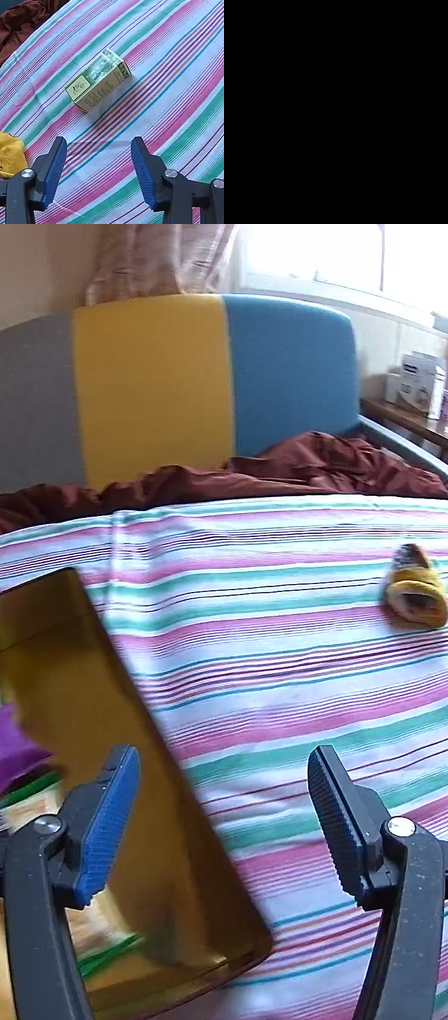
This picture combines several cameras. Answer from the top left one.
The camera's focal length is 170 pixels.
Input: Compute the real length of the green box seen at column 98, row 82. [meters] A rough figure will do.
Output: 0.07
Input: Looking at the picture, what's the actual width of the green box seen at column 98, row 82 in meters? A rough figure will do.
Output: 0.04
Input: Quick one: depth of the green box seen at column 98, row 82 in meters? A rough figure will do.
Output: 0.18
